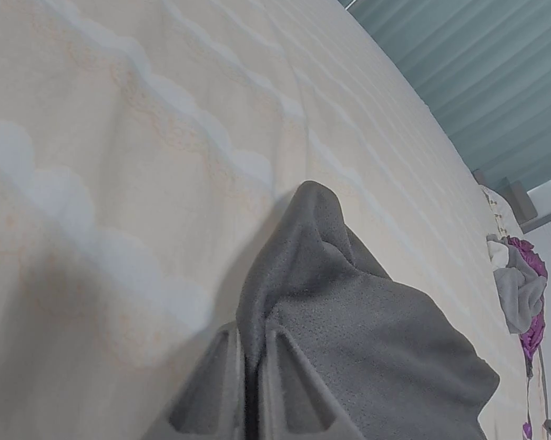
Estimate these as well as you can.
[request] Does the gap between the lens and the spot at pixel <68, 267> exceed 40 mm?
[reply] Yes
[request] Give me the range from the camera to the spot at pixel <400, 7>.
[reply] 1083 mm
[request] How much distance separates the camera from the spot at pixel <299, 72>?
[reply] 236 mm
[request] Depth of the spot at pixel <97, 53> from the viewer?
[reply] 96 mm
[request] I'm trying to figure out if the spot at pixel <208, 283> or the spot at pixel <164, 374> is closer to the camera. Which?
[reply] The spot at pixel <164, 374>
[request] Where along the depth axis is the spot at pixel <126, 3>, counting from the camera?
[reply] 120 mm
